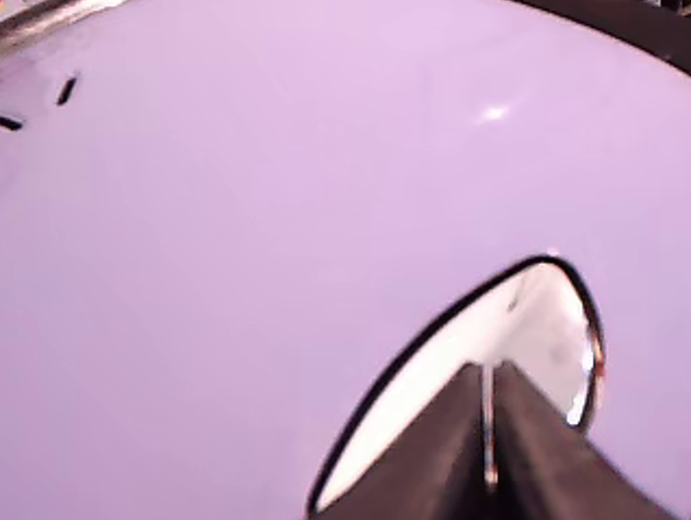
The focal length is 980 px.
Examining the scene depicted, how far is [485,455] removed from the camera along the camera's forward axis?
117 millimetres

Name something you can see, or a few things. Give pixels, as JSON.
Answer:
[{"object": "metal button", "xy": [553, 338]}]

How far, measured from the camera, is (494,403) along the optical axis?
11.9 centimetres

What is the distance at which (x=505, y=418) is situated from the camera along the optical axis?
0.375ft

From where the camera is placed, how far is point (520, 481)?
102mm

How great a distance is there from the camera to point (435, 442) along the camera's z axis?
0.108 m
